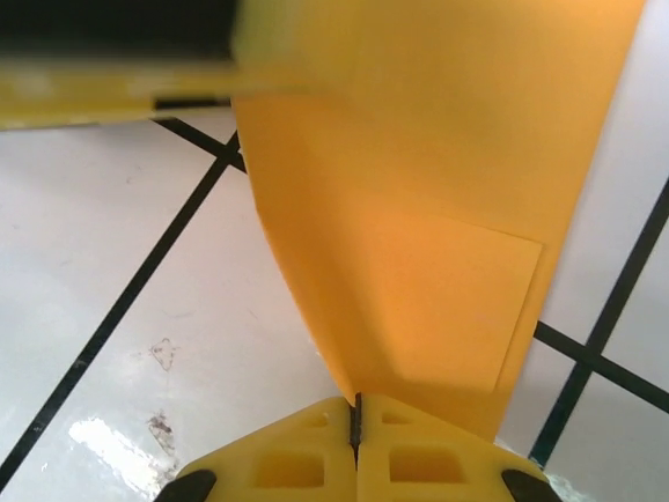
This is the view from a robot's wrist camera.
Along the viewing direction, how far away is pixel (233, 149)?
roughly 12.1 cm
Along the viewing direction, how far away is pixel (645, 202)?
roughly 10.5 cm
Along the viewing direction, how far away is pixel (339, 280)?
roughly 10.6 cm
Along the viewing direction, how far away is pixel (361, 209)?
roughly 10.9 cm
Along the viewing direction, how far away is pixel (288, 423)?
roughly 7.9 cm
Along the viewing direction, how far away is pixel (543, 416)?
roughly 9.7 cm
